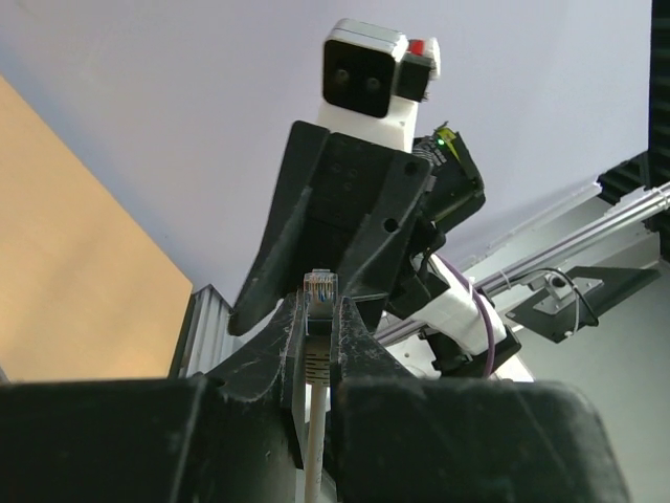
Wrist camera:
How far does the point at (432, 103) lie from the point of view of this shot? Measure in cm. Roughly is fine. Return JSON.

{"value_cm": 69}

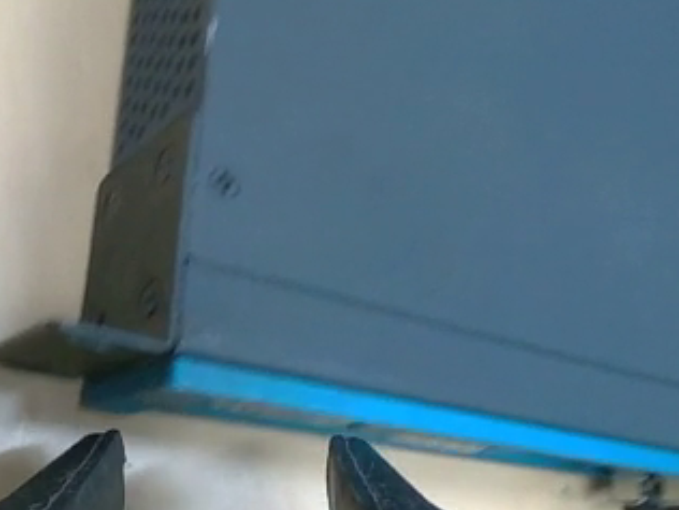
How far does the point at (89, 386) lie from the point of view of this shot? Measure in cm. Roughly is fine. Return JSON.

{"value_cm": 16}

